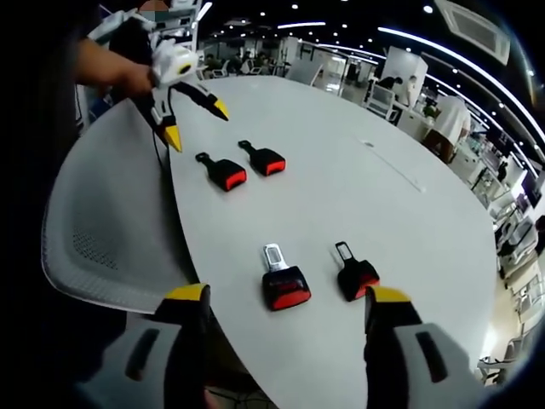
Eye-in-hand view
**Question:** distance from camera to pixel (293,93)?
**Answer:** From the viewpoint of this photo, pixel (293,93) is 0.972 m away.

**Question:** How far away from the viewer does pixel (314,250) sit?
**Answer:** The distance from the camera to pixel (314,250) is 0.256 m.

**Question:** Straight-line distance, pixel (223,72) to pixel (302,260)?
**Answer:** distance from pixel (223,72) to pixel (302,260) is roughly 5.350 m

